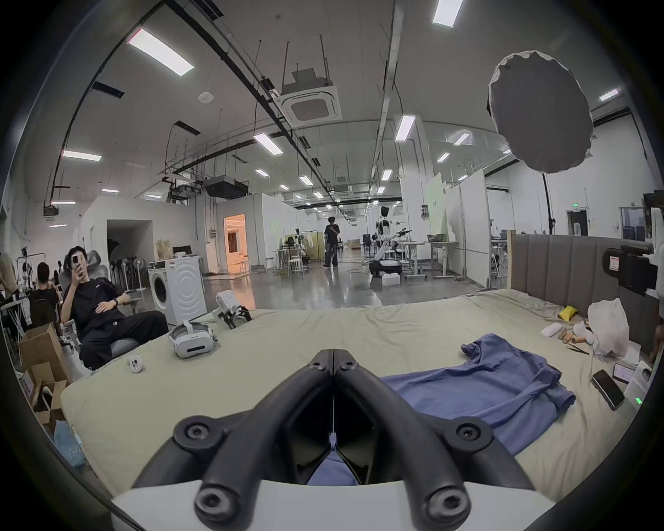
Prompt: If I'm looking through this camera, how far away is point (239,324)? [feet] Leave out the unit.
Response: 3.0

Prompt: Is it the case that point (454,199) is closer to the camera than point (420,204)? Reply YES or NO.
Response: YES.

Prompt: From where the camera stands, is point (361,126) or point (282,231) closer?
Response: point (361,126)

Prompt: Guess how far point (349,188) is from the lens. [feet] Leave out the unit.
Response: 24.3

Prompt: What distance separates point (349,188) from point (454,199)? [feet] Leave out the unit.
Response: 15.9

